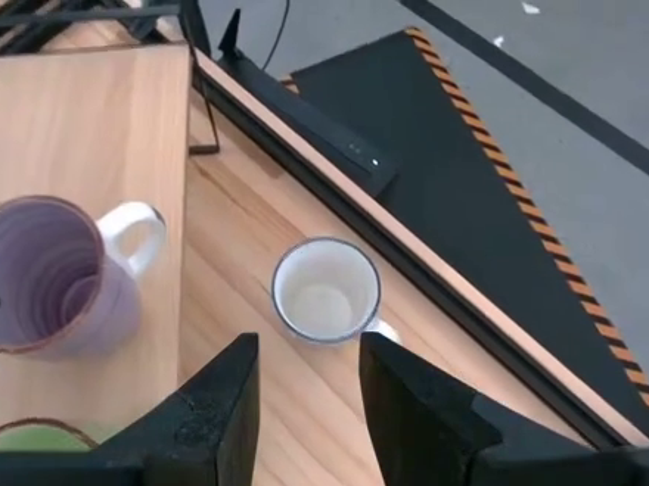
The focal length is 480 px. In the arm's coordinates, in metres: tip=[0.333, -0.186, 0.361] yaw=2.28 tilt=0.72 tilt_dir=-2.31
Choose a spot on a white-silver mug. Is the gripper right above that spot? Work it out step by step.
White-silver mug: at (326, 289)
Going straight down, the gripper lands at: (319, 421)
Gap right in the image ≈ 0.010 m
Gap up in the image ≈ 0.097 m
Image right, in the arm's axes = (cos(yaw), sin(yaw)) = (cos(2.28), sin(2.28)) = (-0.651, 0.759)
Image up, in the arm's axes = (-sin(yaw), cos(yaw)) = (-0.759, -0.651)
Move = gap right × image right + gap up × image up = 0.010 × (-0.651, 0.759) + 0.097 × (-0.759, -0.651) = (-0.080, -0.056) m
Goal = tip + move = (0.333, -0.186) + (-0.080, -0.056) = (0.253, -0.242) m
Length of the move = √((-0.080)² + (-0.056)²) = 0.098 m
Lined up (within 0.02 m)? 0.098 ≥ 0.02, so no
